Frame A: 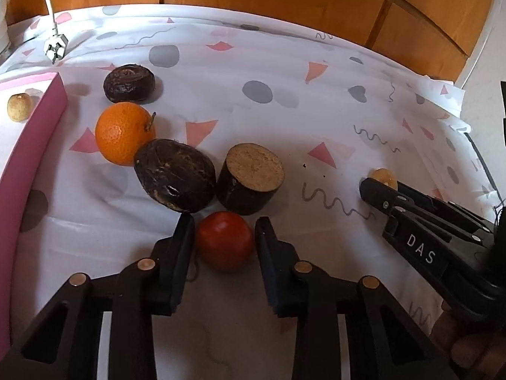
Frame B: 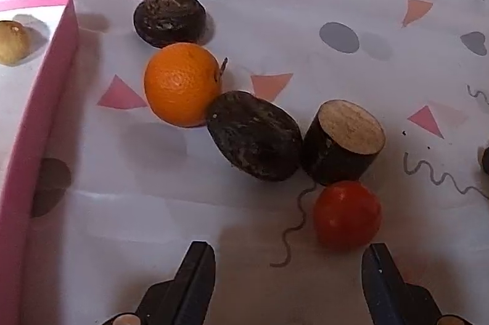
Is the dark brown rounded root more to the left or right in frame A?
Left
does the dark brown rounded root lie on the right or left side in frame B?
Right
